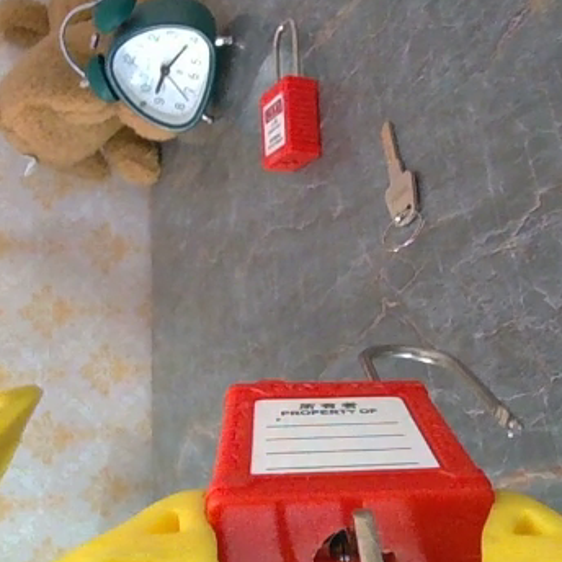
Query: Which of the key located at (x=402, y=193) or the padlock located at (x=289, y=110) would a right-to-left scan of the image pass over first?
Result: the key
Query: Which of the two gets the larger horizontal pixel coordinate, the key located at (x=402, y=193) or the padlock?
Result: the key
